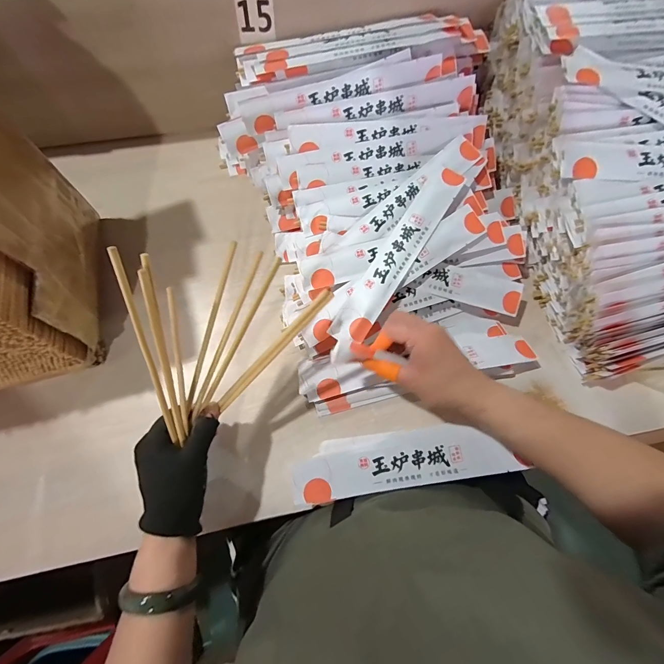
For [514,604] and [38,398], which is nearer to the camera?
[514,604]

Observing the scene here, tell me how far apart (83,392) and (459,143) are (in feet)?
2.002

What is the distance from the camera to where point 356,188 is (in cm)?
46.5

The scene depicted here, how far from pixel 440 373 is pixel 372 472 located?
14.4 cm

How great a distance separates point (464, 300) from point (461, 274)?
3.5 centimetres

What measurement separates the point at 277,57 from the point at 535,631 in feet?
1.979

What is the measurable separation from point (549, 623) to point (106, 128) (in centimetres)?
77.9

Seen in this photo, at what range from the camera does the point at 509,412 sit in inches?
12.65

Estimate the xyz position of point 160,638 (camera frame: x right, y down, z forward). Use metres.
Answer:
(-0.146, 0.260, 0.298)

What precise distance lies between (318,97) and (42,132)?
17.23 inches

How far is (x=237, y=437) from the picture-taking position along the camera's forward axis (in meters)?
0.436

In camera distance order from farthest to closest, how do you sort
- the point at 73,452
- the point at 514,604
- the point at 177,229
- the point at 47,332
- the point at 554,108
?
the point at 177,229 > the point at 73,452 > the point at 554,108 > the point at 47,332 > the point at 514,604

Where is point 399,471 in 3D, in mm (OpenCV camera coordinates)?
(78, 159, 389)

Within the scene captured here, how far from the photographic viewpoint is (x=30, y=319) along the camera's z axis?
1.124 feet

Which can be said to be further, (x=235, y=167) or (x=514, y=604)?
(x=235, y=167)

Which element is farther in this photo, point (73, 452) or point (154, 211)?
point (154, 211)

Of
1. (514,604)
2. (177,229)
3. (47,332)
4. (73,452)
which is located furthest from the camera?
(177,229)

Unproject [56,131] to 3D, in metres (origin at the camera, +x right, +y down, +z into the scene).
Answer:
(-0.436, -0.318, 0.511)

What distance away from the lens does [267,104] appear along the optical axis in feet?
1.411

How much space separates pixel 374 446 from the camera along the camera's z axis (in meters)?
0.396

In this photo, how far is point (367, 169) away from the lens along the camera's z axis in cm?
46.1

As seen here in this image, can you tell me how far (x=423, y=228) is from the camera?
42.7cm

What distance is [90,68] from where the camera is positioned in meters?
0.452
